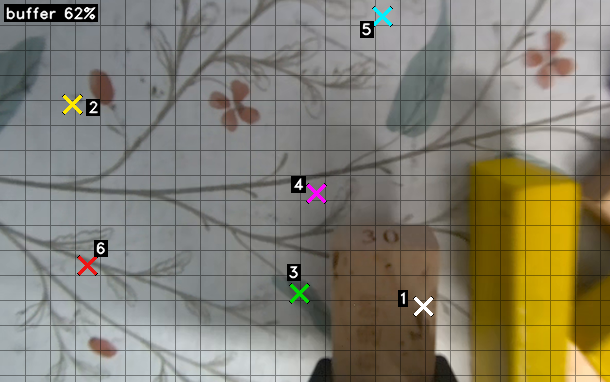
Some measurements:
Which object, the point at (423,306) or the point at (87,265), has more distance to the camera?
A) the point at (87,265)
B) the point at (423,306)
A)
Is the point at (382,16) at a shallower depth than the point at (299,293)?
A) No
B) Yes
B)
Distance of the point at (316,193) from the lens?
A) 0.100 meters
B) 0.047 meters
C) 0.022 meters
A)
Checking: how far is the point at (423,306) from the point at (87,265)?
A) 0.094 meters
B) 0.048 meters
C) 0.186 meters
A)
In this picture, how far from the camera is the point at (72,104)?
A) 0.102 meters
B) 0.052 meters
A)
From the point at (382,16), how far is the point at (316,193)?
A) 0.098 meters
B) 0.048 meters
B)
